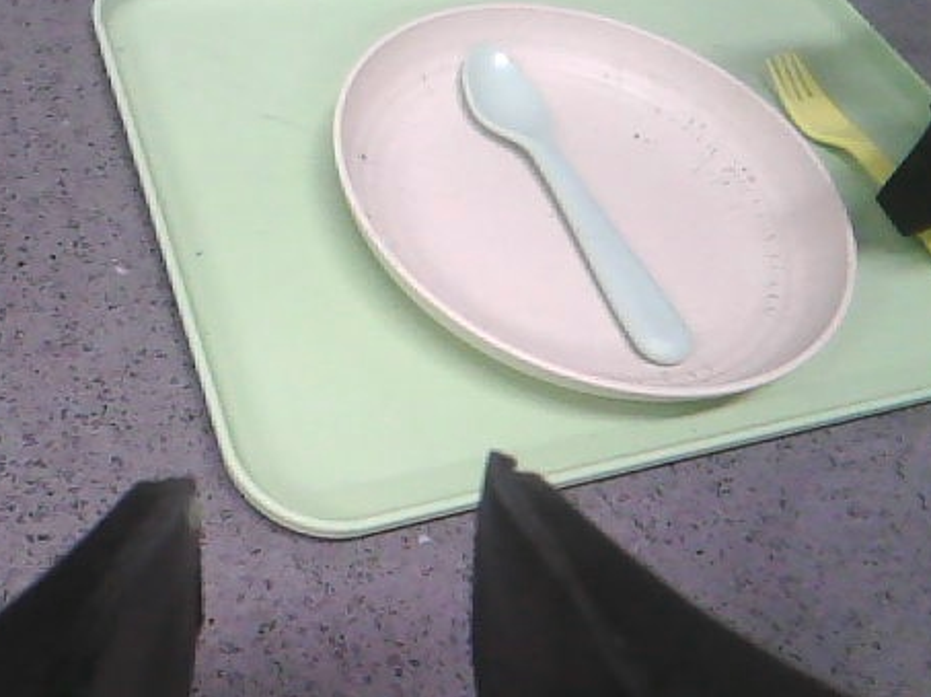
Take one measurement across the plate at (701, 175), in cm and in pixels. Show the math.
Actual span ≈ 19.2 cm
Edges: (336, 118), (849, 289)
Span in pixels = √((849 − 336)² + (289 − 118)²) = 541 px
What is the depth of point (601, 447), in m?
0.330
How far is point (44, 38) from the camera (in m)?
0.408
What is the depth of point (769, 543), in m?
0.323
